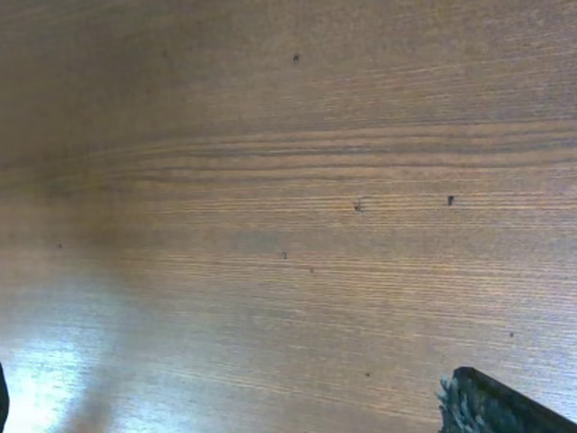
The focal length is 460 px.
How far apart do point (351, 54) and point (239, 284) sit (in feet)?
0.65

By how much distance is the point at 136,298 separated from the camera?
1.345 ft

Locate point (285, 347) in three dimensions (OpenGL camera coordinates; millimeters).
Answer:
(-3, -105, -367)

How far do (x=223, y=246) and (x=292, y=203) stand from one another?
0.229 feet

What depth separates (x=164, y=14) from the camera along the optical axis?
388 mm

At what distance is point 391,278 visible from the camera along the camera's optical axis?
34.0 cm

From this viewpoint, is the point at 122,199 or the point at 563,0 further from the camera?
the point at 122,199

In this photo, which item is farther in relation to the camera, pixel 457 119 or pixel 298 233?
pixel 298 233

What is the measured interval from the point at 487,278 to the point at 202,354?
9.10 inches

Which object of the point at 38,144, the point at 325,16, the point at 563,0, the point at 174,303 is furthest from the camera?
the point at 38,144

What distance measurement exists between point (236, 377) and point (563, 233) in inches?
10.20

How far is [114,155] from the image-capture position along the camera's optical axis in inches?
16.16

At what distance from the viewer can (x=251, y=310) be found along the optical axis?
37.4 centimetres

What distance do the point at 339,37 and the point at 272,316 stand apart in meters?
0.22

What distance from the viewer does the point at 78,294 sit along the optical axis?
0.43m

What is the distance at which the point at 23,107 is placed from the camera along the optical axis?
1.457ft

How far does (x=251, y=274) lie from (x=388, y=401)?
0.14m

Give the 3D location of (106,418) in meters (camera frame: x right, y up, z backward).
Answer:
(-0.178, -0.198, -0.427)

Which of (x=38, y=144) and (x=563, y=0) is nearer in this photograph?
(x=563, y=0)

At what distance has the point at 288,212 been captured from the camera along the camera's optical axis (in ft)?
1.19

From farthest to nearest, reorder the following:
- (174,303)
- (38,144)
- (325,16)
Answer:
1. (38,144)
2. (174,303)
3. (325,16)

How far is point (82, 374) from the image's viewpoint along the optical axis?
43.5 cm

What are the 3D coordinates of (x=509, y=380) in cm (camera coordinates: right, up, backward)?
(14.5, -10.8, -32.0)
